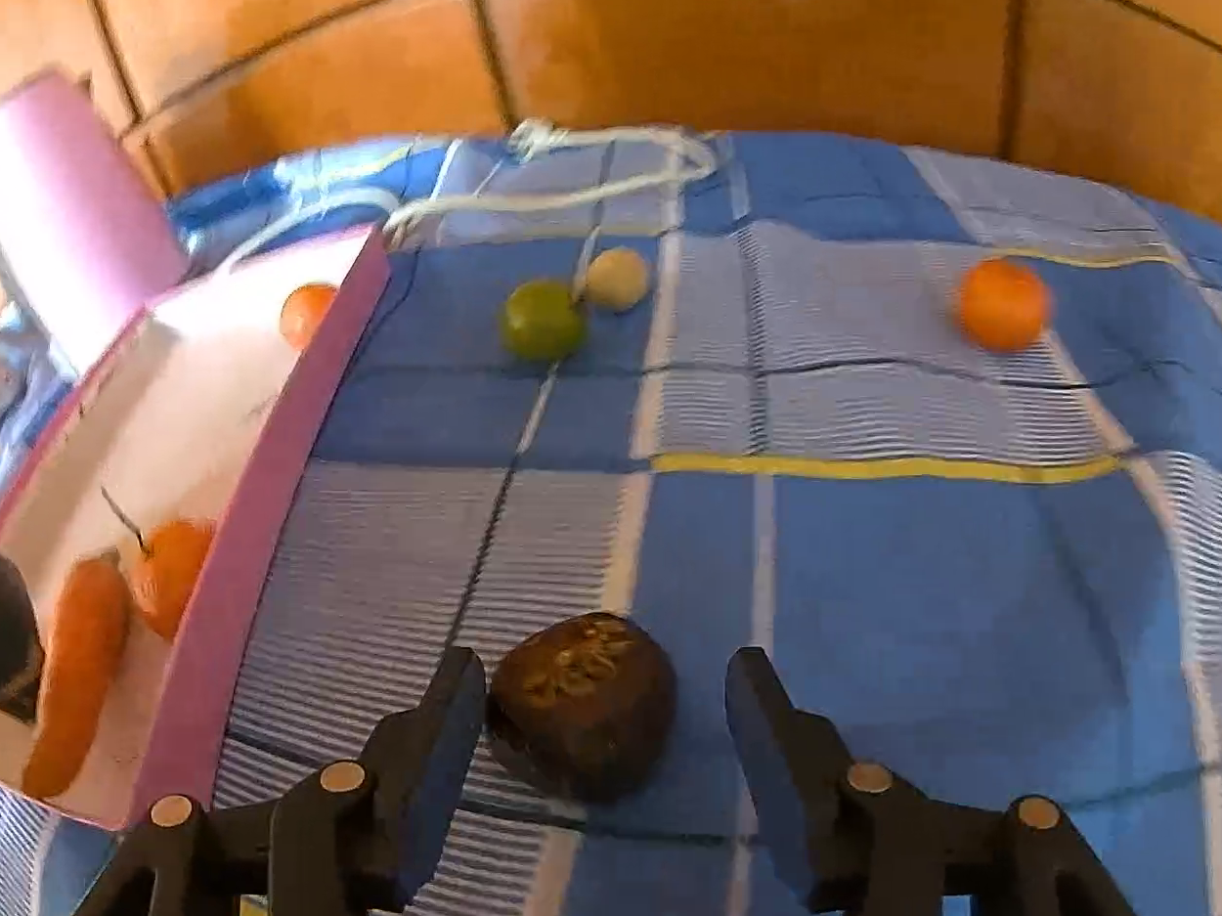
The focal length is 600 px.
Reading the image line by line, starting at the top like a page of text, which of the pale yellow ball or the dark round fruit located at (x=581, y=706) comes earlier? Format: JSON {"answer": "the pale yellow ball"}
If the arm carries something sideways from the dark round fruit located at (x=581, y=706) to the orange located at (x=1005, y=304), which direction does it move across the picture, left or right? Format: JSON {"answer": "right"}
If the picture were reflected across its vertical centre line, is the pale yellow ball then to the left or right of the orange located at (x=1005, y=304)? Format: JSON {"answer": "right"}
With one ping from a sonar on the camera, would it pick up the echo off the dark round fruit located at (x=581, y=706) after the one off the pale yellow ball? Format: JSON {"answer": "no"}
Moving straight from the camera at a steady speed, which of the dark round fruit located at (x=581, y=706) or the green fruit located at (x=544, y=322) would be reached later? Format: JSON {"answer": "the green fruit"}
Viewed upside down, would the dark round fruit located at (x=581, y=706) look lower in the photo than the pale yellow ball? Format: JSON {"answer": "no"}
